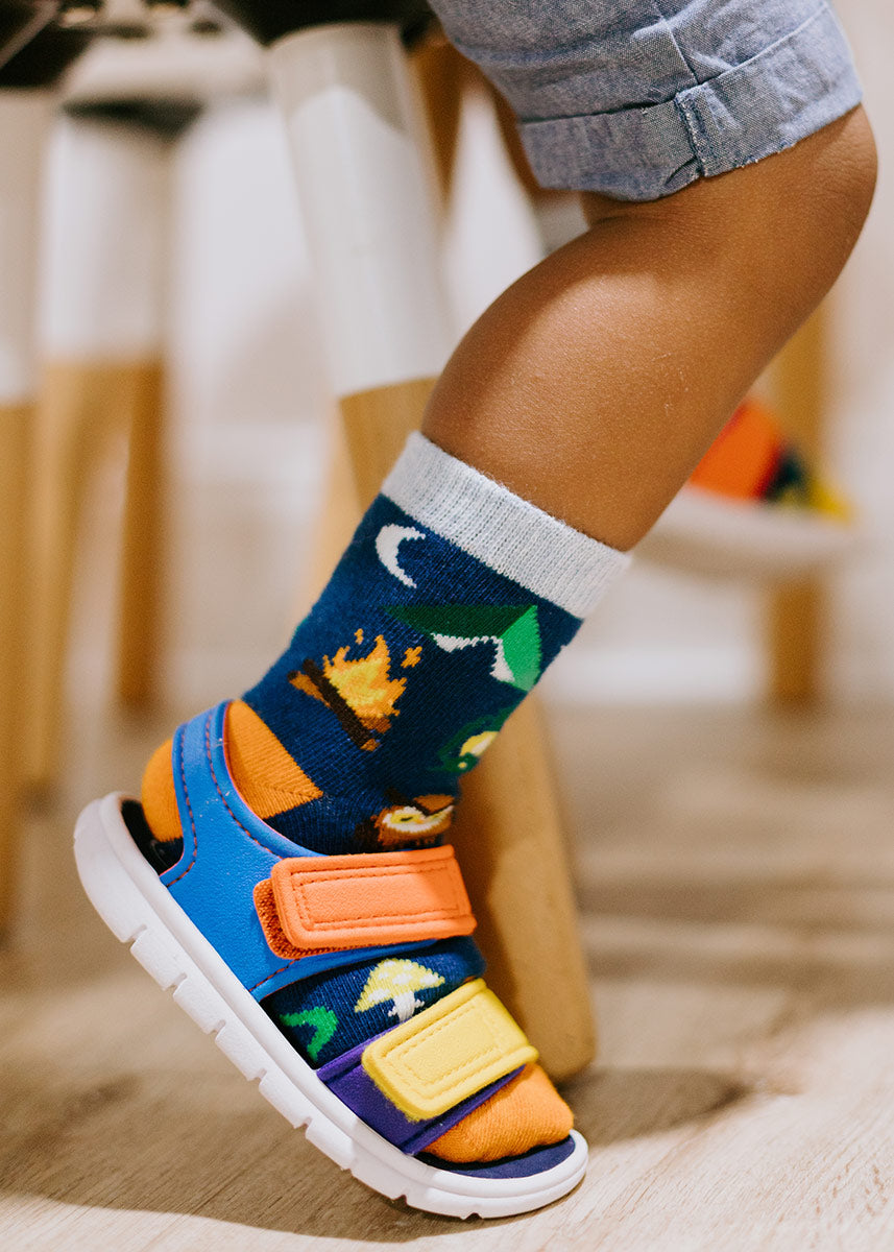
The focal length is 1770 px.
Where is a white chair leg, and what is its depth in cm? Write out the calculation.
Location: (99, 395)
Opposite edges: (49, 781), (119, 125)
Size in pixels = sqrt((119 - 49)^2 + (781 - 125)^2) = 660 px
True size ≈ 33.9 cm
Depth = focal length * true size / size in pixels = 1770 * 33.9 / 660 = 90.9 cm
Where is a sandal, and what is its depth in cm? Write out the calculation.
Location: (297, 932)
Opposite edges: (105, 796), (549, 1202)
Size in pixels = sqrt((549 - 105)^2 + (1202 - 796)^2) = 602 px
True size ≈ 15.3 cm
Depth = focal length * true size / size in pixels = 1770 * 15.3 / 602 = 45.0 cm
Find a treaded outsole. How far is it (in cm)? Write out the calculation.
Location: (263, 1040)
Opposite edges: (75, 857), (514, 1213)
Size in pixels = sqrt((514 - 75)^2 + (1213 - 857)^2) = 565 px
True size ≈ 14.3 cm
Depth = focal length * true size / size in pixels = 1770 * 14.3 / 565 = 44.8 cm
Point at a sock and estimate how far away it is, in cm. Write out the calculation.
Location: (408, 725)
Opposite edges: (354, 1045), (449, 459)
Size in pixels = sqrt((449 - 354)^2 + (1045 - 459)^2) = 594 px
True size ≈ 15.2 cm
Depth = focal length * true size / size in pixels = 1770 * 15.2 / 594 = 45.3 cm
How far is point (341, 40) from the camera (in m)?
0.498
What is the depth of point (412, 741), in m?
0.452
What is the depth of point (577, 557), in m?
0.447
